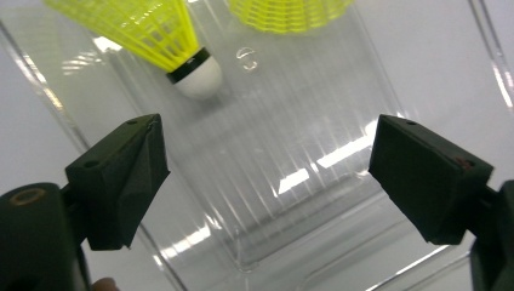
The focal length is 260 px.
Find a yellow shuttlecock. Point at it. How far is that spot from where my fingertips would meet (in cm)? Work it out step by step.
Where the fingertips would meet: pixel (268, 134), depth: about 10.8 cm
Yellow shuttlecock: pixel (279, 16), depth: about 15.6 cm
Forward = object depth - fingertip depth = 15.6 - 10.8 = 4.8 cm
Right of the fingertips: about 0.9 cm
Down from the fingertips: about -7.3 cm
Total distance = sqrt(forward^2 + right^2 + down^2) = sqrt(4.8^2 + 0.9^2 + (-7.3)^2) = 8.8 cm
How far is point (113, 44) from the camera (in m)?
0.156
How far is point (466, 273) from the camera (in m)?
0.207
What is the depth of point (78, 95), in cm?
15.9
